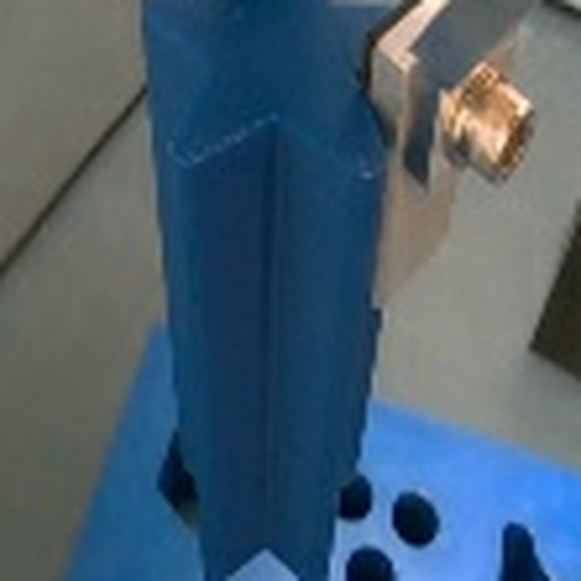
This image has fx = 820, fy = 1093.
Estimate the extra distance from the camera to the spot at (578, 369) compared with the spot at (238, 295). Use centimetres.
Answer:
28.9cm
